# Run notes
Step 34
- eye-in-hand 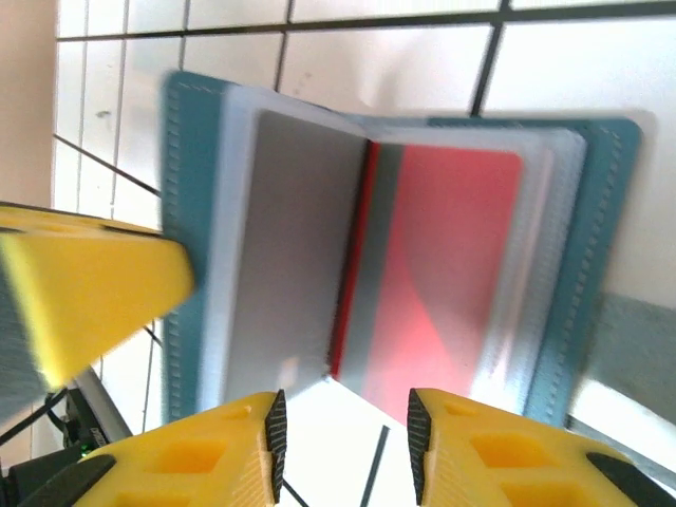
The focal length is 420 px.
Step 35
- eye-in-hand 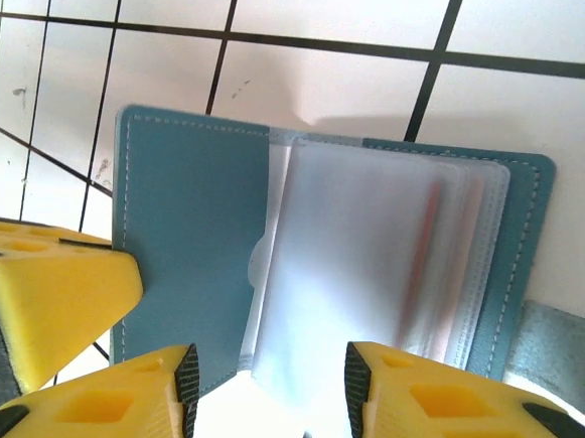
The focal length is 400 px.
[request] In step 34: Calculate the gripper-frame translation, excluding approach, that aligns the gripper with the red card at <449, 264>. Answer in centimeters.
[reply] right 3.0 centimetres / up 1.7 centimetres
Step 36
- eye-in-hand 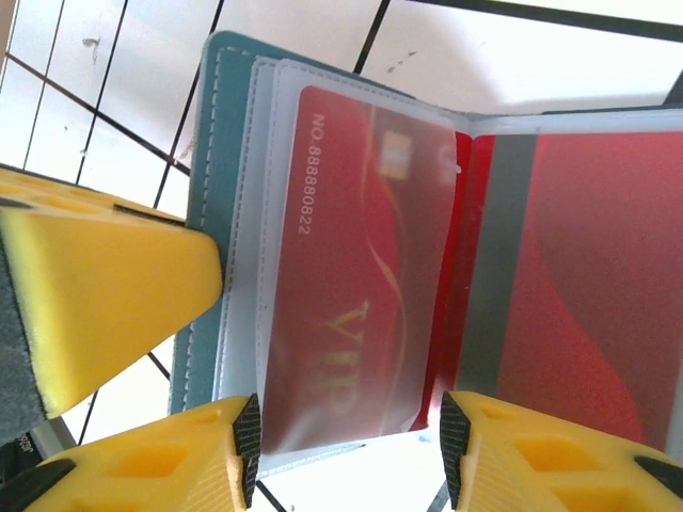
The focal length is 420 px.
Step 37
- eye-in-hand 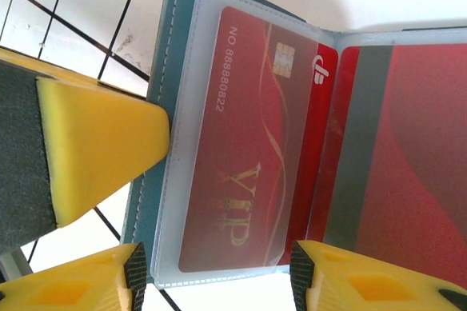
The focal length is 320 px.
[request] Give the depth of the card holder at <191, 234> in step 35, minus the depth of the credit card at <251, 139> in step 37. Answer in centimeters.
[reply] 2.5 centimetres
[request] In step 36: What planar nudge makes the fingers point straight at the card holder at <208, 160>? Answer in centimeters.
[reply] left 3.0 centimetres / up 5.2 centimetres
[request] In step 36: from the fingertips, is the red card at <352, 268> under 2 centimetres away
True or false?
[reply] false
